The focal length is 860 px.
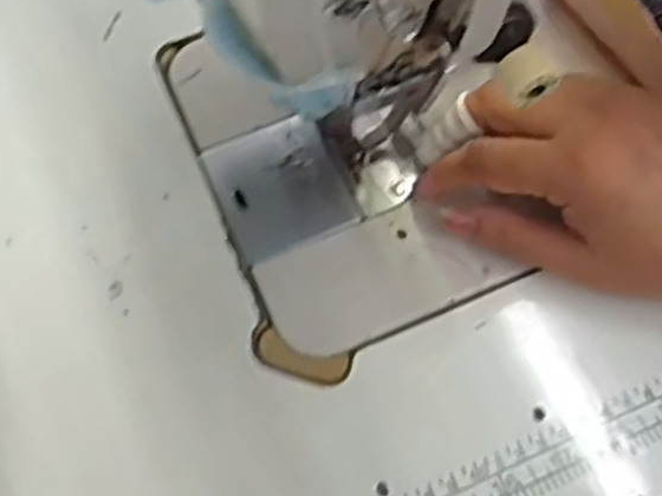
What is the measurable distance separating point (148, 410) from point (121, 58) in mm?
176

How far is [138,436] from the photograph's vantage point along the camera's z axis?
0.351 metres

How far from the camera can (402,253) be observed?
378 mm

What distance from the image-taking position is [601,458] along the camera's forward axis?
1.089ft

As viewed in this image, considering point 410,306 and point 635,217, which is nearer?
point 635,217

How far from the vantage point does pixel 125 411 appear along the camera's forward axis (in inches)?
14.00

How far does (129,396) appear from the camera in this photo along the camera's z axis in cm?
35.8

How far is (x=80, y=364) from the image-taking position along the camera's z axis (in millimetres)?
363

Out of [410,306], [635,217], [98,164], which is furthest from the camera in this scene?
[98,164]

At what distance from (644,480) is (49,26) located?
0.349m

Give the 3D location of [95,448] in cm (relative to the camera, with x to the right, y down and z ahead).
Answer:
(-9.2, 7.9, 34.9)

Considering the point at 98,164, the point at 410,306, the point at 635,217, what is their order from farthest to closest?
the point at 98,164, the point at 410,306, the point at 635,217

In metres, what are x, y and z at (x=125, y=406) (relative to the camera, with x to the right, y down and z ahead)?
(-0.082, 0.064, 0.357)

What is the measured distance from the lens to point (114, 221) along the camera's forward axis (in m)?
0.390

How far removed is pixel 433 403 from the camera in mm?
351

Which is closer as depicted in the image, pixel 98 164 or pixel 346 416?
pixel 346 416

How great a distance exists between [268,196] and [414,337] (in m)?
0.093

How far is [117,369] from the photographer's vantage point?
0.362m

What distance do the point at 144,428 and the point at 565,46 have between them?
274 millimetres

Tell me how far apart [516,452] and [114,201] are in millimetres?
207

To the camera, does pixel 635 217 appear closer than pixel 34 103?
Yes

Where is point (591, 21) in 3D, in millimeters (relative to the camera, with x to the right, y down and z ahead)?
(129, -111, 411)

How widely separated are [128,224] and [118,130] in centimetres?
5.2
